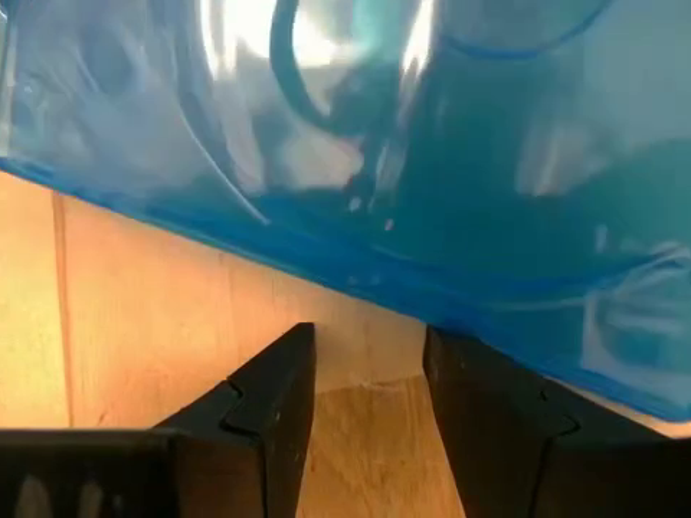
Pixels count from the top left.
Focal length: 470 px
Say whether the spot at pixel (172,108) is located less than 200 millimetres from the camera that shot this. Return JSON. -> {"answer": true}
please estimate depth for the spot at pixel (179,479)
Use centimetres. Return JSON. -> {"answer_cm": 3.5}
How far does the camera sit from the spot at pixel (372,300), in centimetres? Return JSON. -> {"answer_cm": 10.8}
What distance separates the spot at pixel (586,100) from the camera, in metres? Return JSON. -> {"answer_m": 0.108}
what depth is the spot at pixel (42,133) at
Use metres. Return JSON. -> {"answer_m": 0.106}
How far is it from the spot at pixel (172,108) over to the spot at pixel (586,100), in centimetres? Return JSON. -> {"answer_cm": 9.6}
